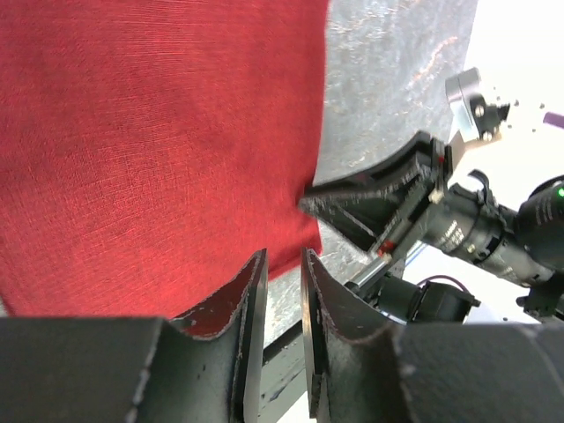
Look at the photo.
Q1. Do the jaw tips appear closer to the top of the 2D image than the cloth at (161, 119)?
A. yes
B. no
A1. B

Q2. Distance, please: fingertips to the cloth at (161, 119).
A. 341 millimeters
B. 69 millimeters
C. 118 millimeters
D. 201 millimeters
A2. C

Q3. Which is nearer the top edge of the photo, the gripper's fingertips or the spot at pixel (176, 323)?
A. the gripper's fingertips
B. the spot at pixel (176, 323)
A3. A

